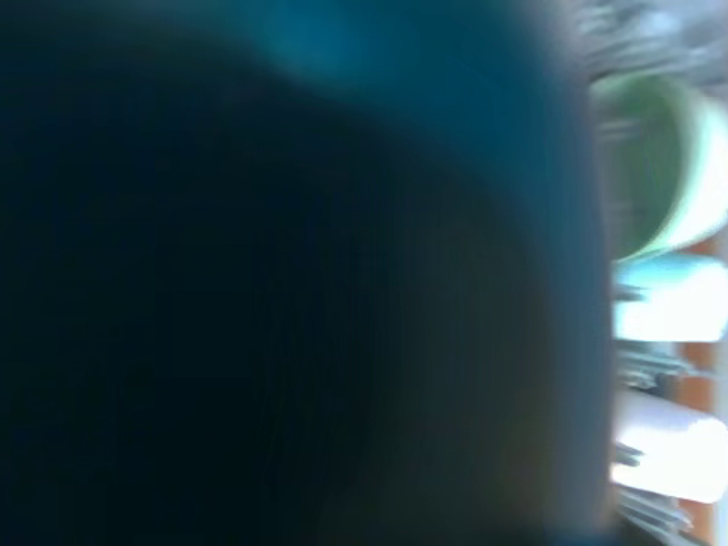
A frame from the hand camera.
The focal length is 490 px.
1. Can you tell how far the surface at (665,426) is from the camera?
34.4 cm
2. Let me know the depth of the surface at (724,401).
37.3 cm
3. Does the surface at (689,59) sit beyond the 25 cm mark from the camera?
yes
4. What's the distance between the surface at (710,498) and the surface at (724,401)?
7.3 cm
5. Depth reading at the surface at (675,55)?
36.7 cm
